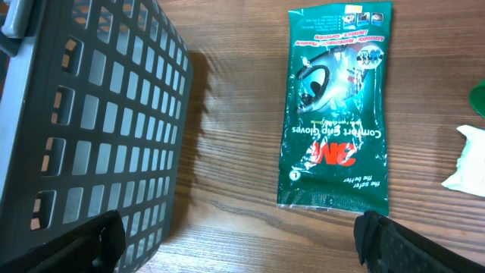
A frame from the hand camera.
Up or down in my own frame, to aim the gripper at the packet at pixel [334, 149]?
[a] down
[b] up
[a]
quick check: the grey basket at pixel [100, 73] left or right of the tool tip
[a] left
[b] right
[a]
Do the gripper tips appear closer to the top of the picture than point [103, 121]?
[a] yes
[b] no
[b]
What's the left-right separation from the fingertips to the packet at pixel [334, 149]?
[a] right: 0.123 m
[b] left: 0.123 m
[a]
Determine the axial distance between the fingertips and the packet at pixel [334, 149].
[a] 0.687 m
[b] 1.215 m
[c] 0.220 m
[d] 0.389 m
[c]
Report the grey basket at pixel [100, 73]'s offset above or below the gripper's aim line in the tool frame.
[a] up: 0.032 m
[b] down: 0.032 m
[a]
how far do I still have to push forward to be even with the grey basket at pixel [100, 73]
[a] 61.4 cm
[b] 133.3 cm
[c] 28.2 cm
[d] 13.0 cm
[d]
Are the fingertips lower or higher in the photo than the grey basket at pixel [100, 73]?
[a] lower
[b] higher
[a]
